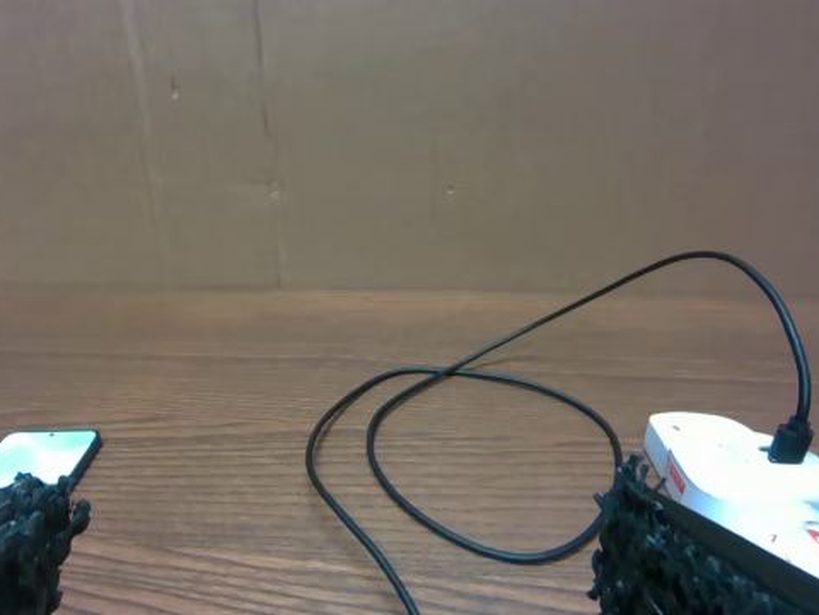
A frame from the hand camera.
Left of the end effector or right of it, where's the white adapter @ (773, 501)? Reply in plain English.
Right, judging by the image.
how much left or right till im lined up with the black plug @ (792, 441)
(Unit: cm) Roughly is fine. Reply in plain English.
Something like 22 cm right.
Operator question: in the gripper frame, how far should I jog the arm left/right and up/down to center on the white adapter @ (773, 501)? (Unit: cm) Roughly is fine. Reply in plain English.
It's 21 cm right and 13 cm down.
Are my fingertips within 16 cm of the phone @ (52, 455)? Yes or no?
no
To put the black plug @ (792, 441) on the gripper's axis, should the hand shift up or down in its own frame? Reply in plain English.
The gripper should go down.
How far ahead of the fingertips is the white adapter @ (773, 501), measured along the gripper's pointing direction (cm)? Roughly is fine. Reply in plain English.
13 cm more.
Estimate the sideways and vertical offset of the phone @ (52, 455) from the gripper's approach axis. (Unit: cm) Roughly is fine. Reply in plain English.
Go 21 cm left and 19 cm down.
